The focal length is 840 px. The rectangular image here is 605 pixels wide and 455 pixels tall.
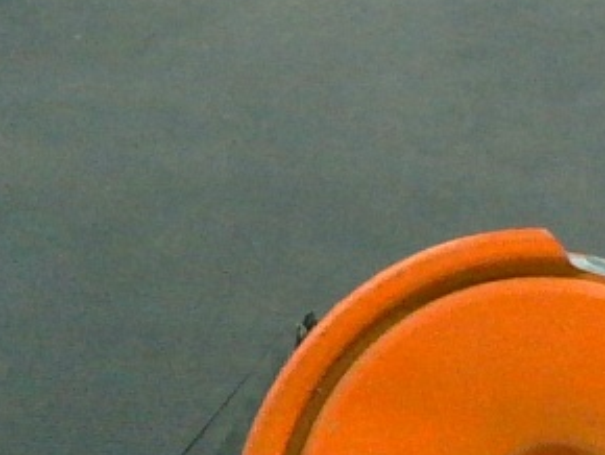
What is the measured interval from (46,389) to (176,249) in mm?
106

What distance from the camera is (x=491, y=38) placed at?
690mm

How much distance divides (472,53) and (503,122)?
0.11 metres

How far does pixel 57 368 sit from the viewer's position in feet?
1.34

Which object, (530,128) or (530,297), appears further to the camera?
(530,128)

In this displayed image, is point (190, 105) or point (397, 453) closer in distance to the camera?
point (397, 453)

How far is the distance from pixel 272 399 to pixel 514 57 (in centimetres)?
63.7

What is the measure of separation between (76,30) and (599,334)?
0.70 meters

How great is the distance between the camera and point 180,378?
15.73 inches

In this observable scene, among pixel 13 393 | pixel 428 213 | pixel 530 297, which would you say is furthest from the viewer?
pixel 428 213

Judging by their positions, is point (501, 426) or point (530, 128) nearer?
point (501, 426)

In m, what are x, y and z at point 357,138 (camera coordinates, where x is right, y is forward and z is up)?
(0.038, 0.565, 0.060)

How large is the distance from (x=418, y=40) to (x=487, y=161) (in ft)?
0.62

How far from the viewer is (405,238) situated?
0.47 meters

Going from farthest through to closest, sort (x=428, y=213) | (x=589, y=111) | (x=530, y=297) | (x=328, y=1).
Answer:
(x=328, y=1)
(x=589, y=111)
(x=428, y=213)
(x=530, y=297)

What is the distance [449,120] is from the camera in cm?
58.1

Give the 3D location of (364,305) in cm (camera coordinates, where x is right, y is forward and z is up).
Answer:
(0.5, 6.9, -0.6)

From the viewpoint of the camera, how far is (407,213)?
0.49m

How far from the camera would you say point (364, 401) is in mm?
68

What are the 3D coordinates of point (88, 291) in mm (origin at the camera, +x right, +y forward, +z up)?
(-108, 449, -32)

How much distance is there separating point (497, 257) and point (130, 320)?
377mm

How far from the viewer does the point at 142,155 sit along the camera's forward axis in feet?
1.81

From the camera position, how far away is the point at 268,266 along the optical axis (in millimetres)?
460
